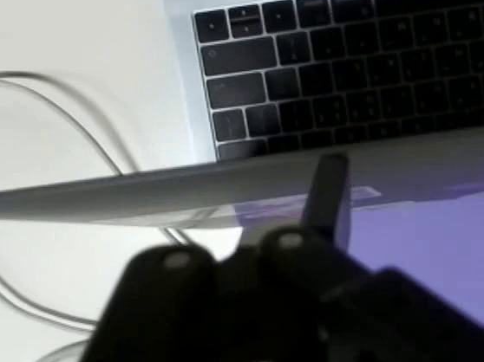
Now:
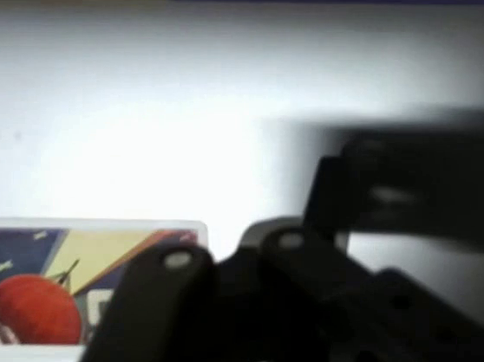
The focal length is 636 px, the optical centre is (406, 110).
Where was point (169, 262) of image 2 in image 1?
on the gripper
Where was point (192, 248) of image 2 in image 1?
on the gripper
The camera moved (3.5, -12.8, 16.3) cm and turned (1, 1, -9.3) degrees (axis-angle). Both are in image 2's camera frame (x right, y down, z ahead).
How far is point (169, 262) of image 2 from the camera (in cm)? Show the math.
In image 1: it moves with the camera, so can't triangulate
Depth ≈ 10.5 cm
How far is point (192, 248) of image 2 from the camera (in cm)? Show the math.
In image 1: it moves with the camera, so can't triangulate
Depth ≈ 11.0 cm
